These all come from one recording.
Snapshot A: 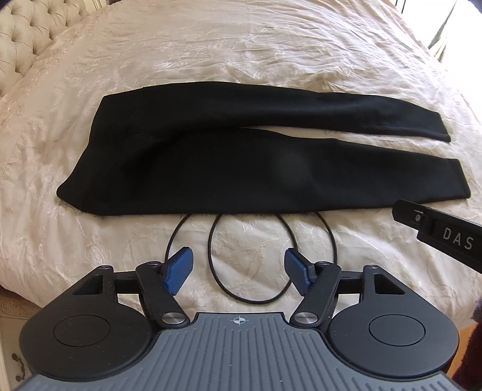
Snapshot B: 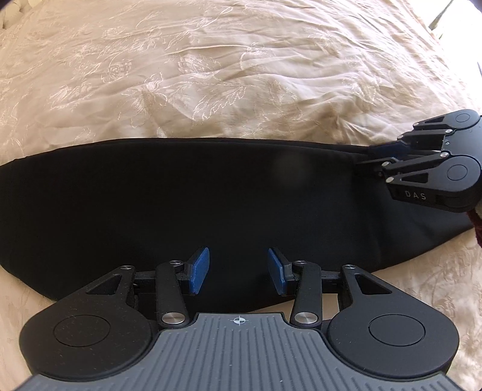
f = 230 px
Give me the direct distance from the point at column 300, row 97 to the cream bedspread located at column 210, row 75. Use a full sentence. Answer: The direct distance between the point at column 300, row 97 and the cream bedspread located at column 210, row 75 works out to 4 inches.
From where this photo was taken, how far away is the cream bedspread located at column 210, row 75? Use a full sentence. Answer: The cream bedspread located at column 210, row 75 sits 10 inches from the camera.
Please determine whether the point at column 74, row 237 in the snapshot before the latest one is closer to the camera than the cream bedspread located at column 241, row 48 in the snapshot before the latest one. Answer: Yes
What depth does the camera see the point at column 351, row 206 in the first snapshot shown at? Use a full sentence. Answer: From the lens, the point at column 351, row 206 in the first snapshot shown is about 12 inches away.
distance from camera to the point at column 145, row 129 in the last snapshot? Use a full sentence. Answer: The camera's distance to the point at column 145, row 129 in the last snapshot comes out to 9 inches.
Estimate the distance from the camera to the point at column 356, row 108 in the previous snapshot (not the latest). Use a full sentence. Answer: Looking through the camera, the point at column 356, row 108 in the previous snapshot (not the latest) is about 15 inches away.
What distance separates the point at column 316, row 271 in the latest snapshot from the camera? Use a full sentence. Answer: From the lens, the point at column 316, row 271 in the latest snapshot is about 4 inches away.
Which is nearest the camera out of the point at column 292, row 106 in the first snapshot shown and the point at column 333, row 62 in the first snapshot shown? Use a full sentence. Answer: From the camera's viewpoint, the closer of the point at column 292, row 106 in the first snapshot shown and the point at column 333, row 62 in the first snapshot shown is the point at column 292, row 106 in the first snapshot shown.
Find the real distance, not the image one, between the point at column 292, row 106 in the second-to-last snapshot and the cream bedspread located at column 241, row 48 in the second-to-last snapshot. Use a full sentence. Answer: A straight line from the point at column 292, row 106 in the second-to-last snapshot to the cream bedspread located at column 241, row 48 in the second-to-last snapshot would be 10 inches long.
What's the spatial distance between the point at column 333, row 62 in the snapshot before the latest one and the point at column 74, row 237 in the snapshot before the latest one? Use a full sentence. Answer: The distance of the point at column 333, row 62 in the snapshot before the latest one from the point at column 74, row 237 in the snapshot before the latest one is about 27 inches.
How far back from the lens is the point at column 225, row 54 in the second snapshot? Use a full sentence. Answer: The camera sees the point at column 225, row 54 in the second snapshot at a depth of 10 inches.
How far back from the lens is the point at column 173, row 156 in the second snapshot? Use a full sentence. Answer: The range from the camera to the point at column 173, row 156 in the second snapshot is 8 inches.
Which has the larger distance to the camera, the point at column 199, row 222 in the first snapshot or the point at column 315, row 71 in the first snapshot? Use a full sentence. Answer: Measured from the camera, the farther of the point at column 199, row 222 in the first snapshot and the point at column 315, row 71 in the first snapshot is the point at column 315, row 71 in the first snapshot.
